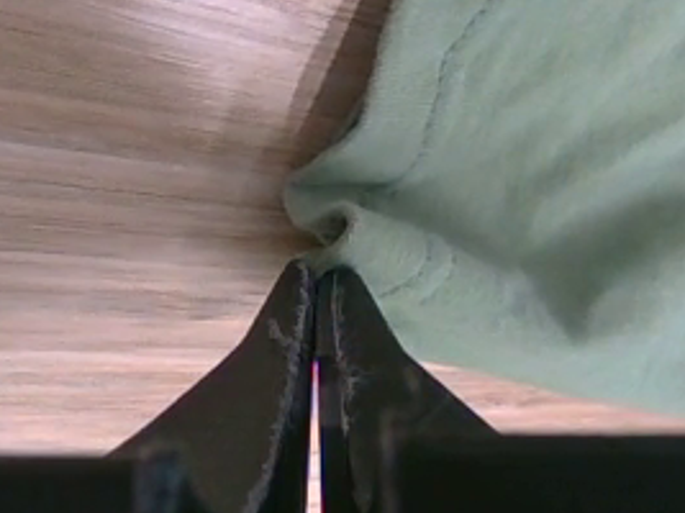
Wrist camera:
Out of the spot at (x=34, y=270) and the spot at (x=532, y=219), the one further from the camera is the spot at (x=532, y=219).
The real-world distance between the spot at (x=332, y=80) and the spot at (x=532, y=219) is approximately 55mm.
The extra depth of the spot at (x=470, y=314) over the spot at (x=32, y=185) is 50mm.
The direct distance between the spot at (x=34, y=270) and the spot at (x=32, y=185) works out to 14mm.
